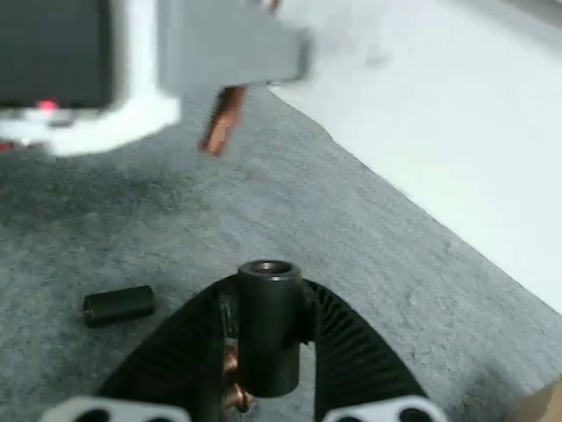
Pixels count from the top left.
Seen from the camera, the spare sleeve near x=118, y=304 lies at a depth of eight inches.
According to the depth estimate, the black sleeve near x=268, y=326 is four inches from the camera.
